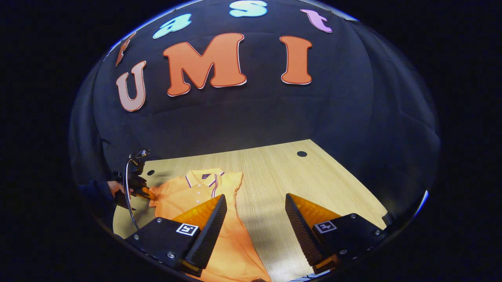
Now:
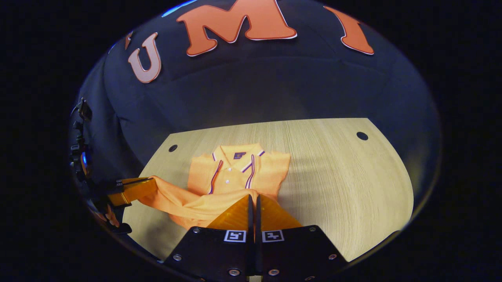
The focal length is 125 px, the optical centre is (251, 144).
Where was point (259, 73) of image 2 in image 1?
[218, 114]
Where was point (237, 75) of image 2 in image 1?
[203, 115]
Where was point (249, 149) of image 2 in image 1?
[212, 171]
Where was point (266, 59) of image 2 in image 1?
[223, 103]
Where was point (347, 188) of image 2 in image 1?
[289, 191]
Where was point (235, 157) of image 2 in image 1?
[203, 177]
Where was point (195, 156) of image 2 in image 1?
[171, 178]
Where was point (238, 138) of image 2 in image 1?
[204, 165]
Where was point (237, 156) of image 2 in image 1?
[204, 176]
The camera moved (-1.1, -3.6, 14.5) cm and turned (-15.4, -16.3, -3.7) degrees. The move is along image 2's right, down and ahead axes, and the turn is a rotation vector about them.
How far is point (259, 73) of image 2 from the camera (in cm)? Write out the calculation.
In image 1: (218, 114)
Lens distortion: too large to triangulate
Estimated depth: about 34.3 cm
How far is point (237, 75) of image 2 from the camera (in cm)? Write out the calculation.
In image 1: (203, 115)
Lens distortion: too large to triangulate
Estimated depth: about 35.4 cm
